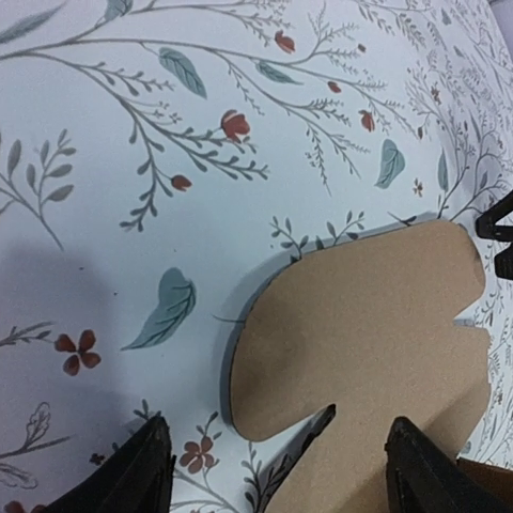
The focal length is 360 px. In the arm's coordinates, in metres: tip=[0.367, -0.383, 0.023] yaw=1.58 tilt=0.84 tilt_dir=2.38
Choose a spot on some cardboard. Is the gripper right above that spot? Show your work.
Cardboard: pixel (353, 330)
Spot straight below the gripper: (242, 421)
Error right in the picture ≈ 0.051 m
Error up in the picture ≈ 0.028 m
Picture right, in the arm's axes = (cos(yaw), sin(yaw)) = (cos(1.58), sin(1.58)) = (-0.009, 1.000)
Picture up, in the arm's axes = (-sin(yaw), cos(yaw)) = (-1.000, -0.009)
Move = error right × picture right + error up × picture up = 0.051 × (-0.009, 1.000) + 0.028 × (-1.000, -0.009) = (-0.028, 0.051) m
Goal = tip + move = (0.367, -0.383) + (-0.028, 0.051) = (0.339, -0.332) m
Distance to move = √((-0.028)² + 0.051²) = 0.058 m
Lined up (within 0.02 m)? 0.058 ≥ 0.02, so no
